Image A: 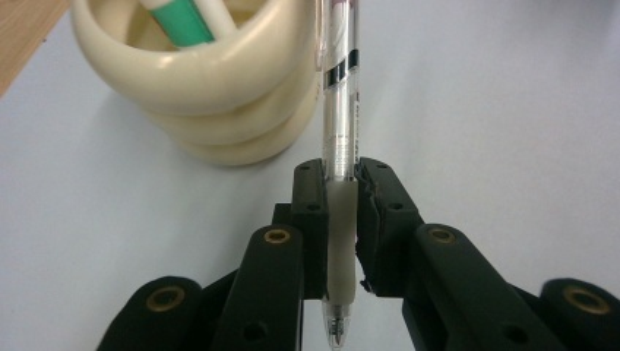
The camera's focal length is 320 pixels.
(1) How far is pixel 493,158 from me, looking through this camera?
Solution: 19.9 cm.
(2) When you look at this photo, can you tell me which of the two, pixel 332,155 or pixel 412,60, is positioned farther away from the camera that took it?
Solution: Pixel 412,60.
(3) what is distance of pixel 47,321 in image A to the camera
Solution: 18.0 cm.
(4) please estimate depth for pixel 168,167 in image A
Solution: 20.4 cm.
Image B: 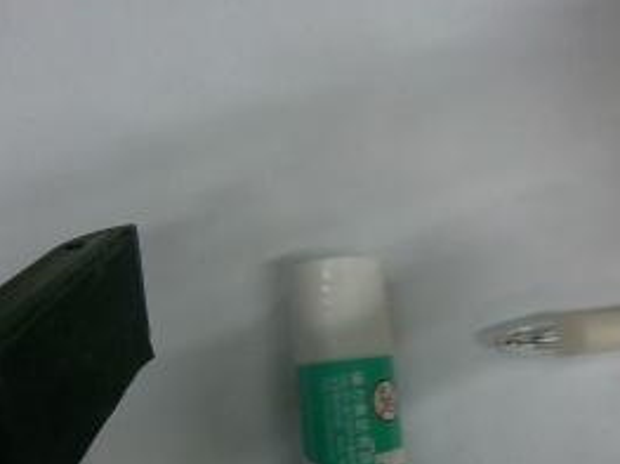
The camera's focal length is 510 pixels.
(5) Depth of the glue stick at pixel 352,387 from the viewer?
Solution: 11.9 cm.
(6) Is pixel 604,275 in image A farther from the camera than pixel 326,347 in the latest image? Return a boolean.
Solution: True
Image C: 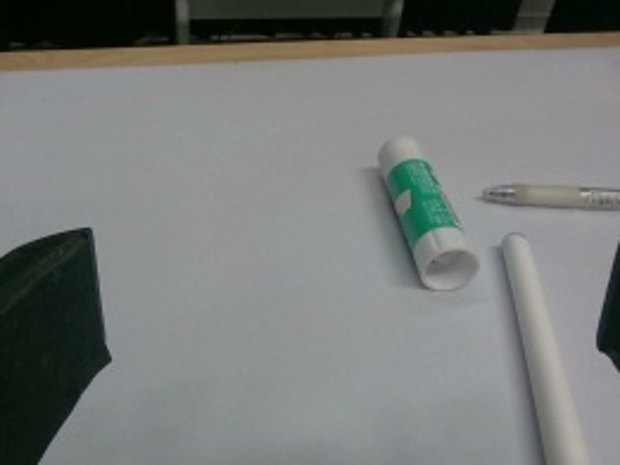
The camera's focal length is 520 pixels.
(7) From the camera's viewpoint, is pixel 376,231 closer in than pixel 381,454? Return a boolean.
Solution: False
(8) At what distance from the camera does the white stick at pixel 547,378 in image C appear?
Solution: 18.6 cm.
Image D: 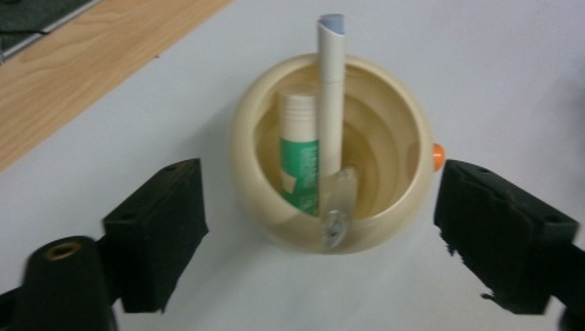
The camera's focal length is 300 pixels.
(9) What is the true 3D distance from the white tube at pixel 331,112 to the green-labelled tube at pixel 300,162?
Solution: 2.9 cm.
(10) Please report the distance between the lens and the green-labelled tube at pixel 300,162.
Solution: 14.9 cm.
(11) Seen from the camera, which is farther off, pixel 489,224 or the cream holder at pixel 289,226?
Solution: The cream holder at pixel 289,226.
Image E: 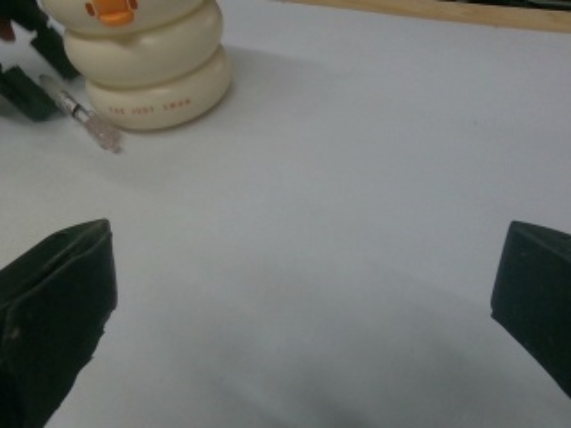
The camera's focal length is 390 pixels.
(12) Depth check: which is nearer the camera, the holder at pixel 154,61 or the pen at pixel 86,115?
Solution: The holder.
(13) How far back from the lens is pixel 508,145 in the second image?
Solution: 16.1 cm.
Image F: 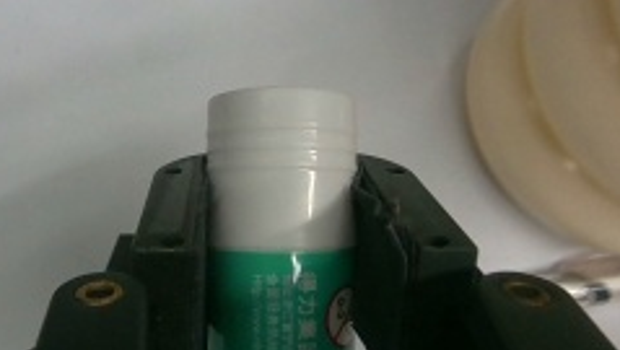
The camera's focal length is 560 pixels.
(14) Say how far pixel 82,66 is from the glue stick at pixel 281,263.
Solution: 13.1 cm.
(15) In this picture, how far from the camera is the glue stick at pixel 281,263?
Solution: 7.7 cm.
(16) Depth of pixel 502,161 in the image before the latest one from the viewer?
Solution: 21.9 cm.
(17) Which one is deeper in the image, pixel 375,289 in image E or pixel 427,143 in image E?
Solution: Pixel 427,143 in image E.
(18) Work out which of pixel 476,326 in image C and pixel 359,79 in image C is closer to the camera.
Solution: Pixel 476,326 in image C.
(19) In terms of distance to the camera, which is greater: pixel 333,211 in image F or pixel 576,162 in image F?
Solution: Pixel 576,162 in image F.
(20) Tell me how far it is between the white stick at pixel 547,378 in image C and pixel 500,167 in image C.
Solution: 16.6 cm.
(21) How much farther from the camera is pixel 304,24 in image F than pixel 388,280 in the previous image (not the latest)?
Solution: 2.7 cm.
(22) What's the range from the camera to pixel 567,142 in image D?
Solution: 26.5 cm.
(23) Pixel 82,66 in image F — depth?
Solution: 17.6 cm.
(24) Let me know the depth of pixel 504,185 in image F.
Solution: 19.2 cm.
